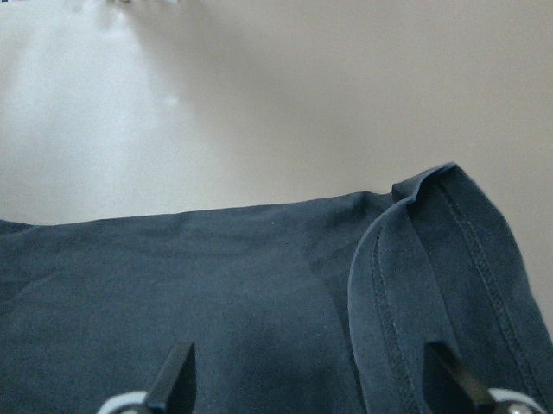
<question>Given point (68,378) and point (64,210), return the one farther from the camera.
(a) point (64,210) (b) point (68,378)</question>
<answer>a</answer>
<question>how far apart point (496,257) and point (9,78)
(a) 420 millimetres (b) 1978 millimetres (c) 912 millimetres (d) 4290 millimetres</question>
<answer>a</answer>
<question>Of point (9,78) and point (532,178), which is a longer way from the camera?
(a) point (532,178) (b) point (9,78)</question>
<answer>b</answer>
